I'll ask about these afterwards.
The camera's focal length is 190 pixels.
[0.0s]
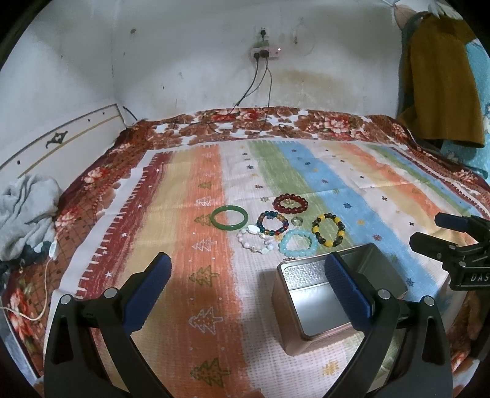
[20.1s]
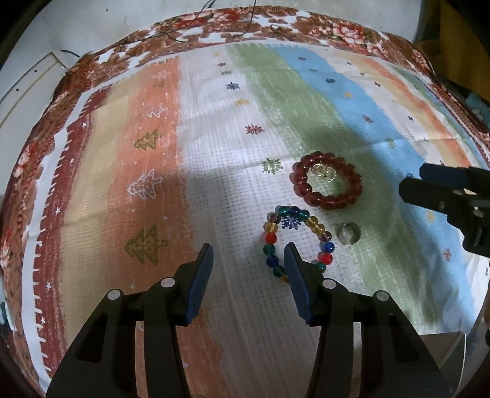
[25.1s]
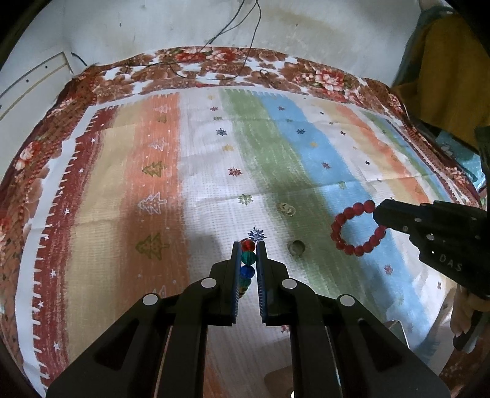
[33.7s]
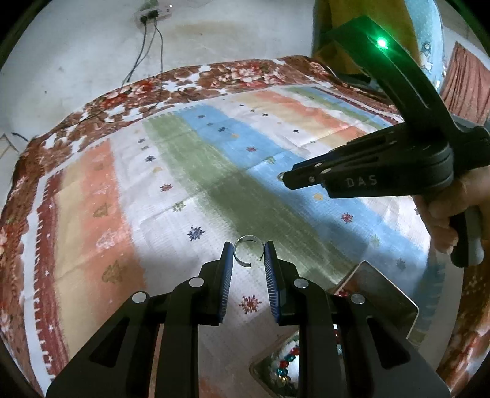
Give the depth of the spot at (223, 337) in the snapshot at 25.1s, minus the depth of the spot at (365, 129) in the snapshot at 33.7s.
-34.5 cm
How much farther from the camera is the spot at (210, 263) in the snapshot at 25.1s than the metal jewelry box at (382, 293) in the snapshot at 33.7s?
7.1 cm
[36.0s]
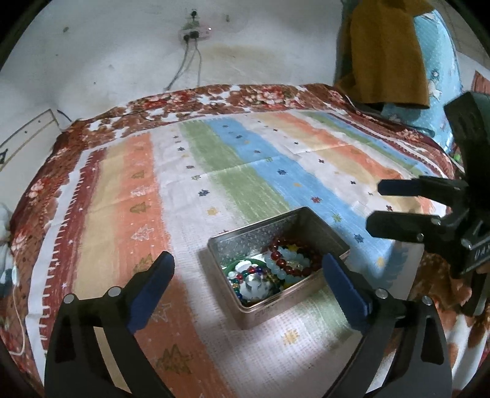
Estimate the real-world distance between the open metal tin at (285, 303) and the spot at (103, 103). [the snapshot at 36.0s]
128.1 cm
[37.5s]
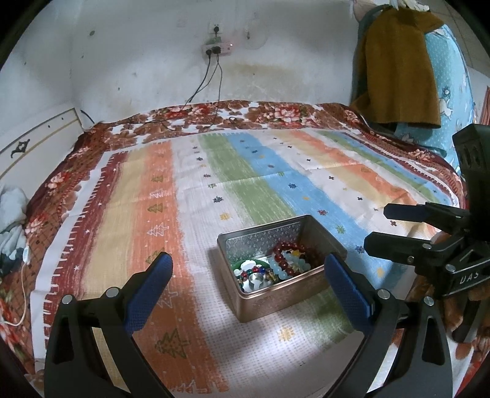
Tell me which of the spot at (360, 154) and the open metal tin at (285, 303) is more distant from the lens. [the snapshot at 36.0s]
the spot at (360, 154)
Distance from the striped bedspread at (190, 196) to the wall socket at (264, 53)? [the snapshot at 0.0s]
95.0 cm
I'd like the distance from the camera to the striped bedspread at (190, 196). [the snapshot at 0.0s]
43.3 cm
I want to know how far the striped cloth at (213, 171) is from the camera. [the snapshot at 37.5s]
50.7 cm
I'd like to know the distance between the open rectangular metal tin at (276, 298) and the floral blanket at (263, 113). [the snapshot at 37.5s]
106.0 cm
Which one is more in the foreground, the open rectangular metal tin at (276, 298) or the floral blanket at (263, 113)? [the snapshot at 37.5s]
the open rectangular metal tin
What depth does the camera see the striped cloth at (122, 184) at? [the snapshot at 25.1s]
24.9 cm
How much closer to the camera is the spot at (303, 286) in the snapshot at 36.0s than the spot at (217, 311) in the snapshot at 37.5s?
3.6 cm
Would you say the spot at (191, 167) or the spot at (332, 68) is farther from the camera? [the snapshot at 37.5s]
the spot at (332, 68)
